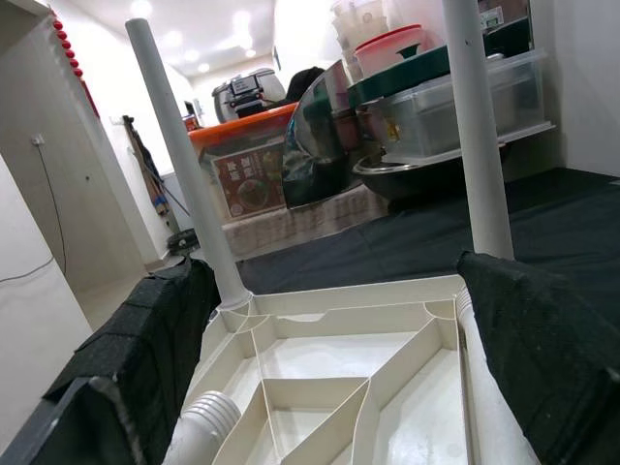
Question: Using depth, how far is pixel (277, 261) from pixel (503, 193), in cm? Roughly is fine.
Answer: 44 cm

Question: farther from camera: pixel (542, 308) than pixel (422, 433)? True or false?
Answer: false

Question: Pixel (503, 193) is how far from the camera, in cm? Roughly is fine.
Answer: 38 cm

